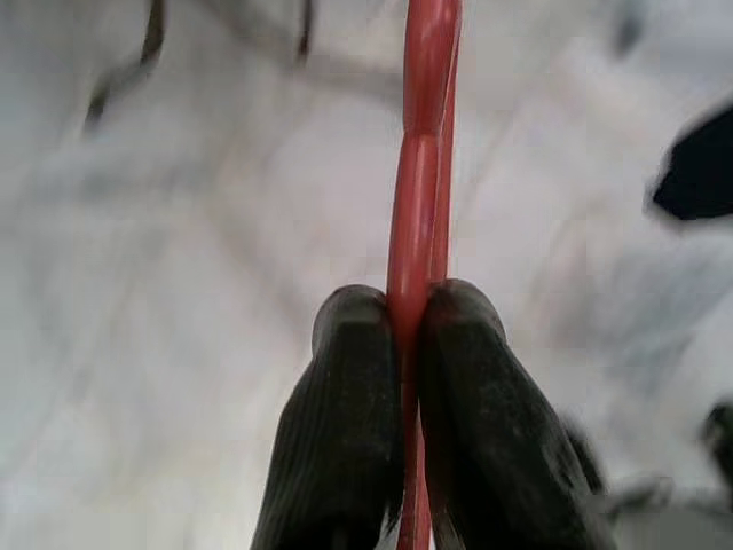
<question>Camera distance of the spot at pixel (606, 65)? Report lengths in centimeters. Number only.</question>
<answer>78.7</answer>
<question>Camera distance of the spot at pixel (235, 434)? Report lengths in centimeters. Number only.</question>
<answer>67.4</answer>
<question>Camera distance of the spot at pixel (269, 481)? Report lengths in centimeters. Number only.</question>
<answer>6.1</answer>
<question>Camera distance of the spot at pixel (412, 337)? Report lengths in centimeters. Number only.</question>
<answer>8.6</answer>
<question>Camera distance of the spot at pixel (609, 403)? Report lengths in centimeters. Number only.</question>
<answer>62.8</answer>
